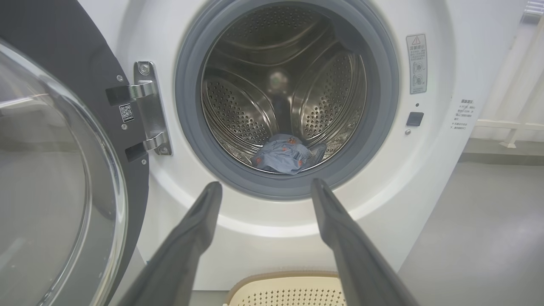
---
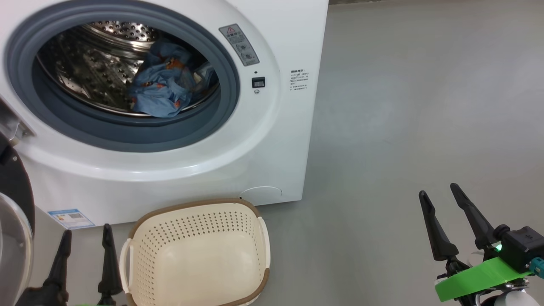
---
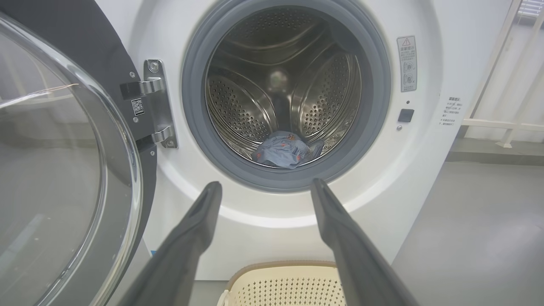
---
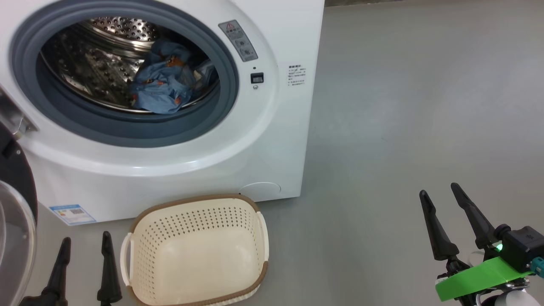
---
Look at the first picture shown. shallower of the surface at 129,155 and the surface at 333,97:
The surface at 129,155
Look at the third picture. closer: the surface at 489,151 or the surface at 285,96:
The surface at 285,96
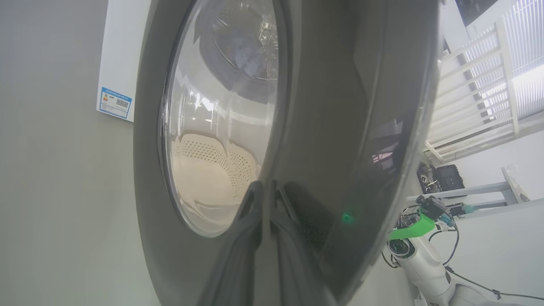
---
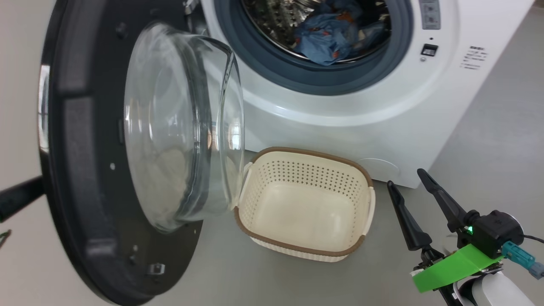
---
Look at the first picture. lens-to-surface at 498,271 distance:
59.6 cm
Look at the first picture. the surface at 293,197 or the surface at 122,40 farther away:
The surface at 293,197
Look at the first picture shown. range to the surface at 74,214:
19.8 cm
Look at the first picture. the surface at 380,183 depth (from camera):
38.0 cm
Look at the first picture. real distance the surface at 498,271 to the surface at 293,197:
73.9 cm
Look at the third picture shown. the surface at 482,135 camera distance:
141.6 cm
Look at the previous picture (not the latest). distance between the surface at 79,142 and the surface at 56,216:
19.5 cm
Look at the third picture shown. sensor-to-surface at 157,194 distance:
39.1 cm
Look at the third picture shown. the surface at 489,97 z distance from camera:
121.9 cm
